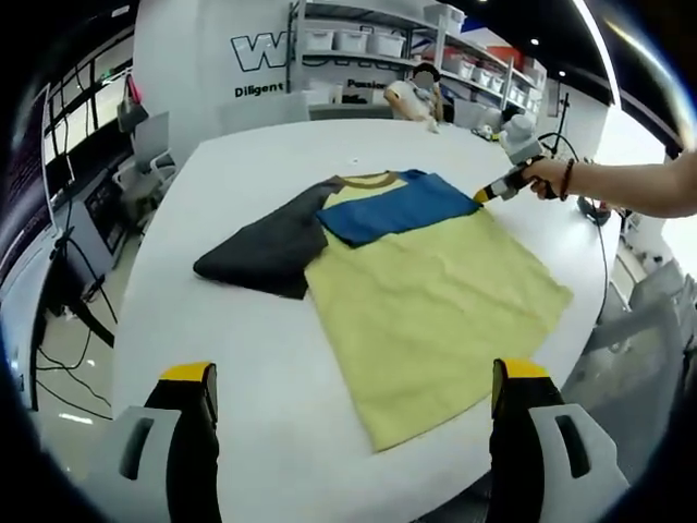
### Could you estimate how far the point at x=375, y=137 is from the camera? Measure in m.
0.724 meters

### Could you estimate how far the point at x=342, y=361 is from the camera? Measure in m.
0.193 meters

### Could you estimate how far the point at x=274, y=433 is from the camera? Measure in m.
0.142 meters

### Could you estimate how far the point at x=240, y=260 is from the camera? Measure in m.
0.251 meters

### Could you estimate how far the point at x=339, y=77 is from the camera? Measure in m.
2.081 meters

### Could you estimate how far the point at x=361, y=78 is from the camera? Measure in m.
2.189 meters

